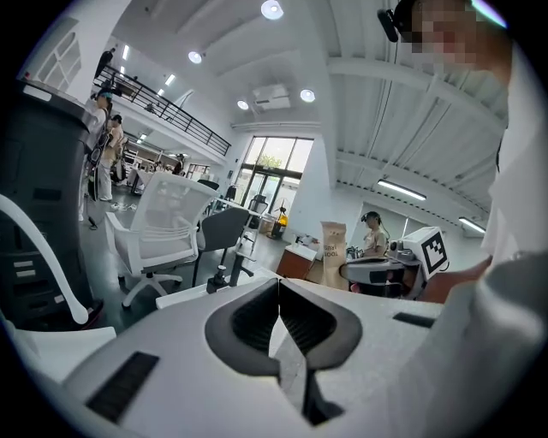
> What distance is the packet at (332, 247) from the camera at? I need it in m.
0.20 meters
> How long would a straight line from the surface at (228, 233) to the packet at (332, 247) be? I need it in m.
0.96 meters
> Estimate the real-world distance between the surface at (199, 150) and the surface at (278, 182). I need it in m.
3.62 meters
